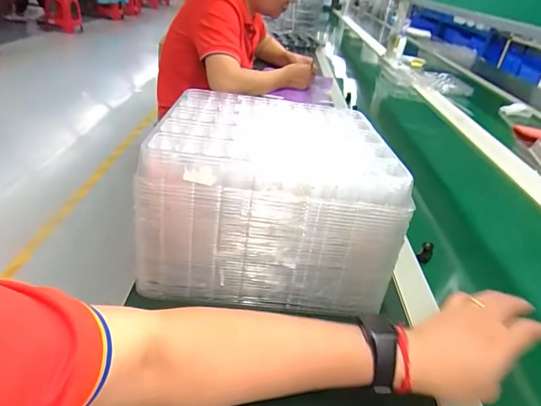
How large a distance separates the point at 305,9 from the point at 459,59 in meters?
1.04

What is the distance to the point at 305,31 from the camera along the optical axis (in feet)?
7.12

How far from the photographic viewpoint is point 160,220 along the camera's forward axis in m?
0.37

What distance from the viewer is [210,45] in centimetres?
111.3

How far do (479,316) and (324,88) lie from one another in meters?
1.13

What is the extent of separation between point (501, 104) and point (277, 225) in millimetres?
1371

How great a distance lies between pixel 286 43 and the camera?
1.90 metres

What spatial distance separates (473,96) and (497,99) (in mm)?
80

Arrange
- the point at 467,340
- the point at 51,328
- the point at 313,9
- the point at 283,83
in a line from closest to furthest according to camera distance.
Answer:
the point at 51,328
the point at 467,340
the point at 283,83
the point at 313,9

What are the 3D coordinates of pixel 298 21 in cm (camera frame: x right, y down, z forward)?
(14.1, -92.6, 204.9)

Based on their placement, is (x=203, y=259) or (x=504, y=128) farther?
(x=504, y=128)

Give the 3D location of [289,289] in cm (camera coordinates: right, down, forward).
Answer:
(1.9, 8.9, 41.4)

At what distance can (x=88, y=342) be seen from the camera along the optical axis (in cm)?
23.7

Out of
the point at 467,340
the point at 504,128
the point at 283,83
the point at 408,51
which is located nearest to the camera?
the point at 467,340

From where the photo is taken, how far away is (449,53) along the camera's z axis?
2.45 m

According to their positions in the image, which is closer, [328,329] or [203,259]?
[328,329]

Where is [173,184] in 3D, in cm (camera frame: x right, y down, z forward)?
(-8.6, -1.6, 35.5)

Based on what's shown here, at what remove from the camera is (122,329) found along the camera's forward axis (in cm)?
28.6

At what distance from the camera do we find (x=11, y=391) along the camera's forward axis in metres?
0.20

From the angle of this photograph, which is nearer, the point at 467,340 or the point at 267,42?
the point at 467,340

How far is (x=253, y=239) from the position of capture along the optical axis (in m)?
0.39

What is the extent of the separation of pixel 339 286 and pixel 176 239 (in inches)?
6.69

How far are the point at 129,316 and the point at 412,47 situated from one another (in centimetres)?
265.8
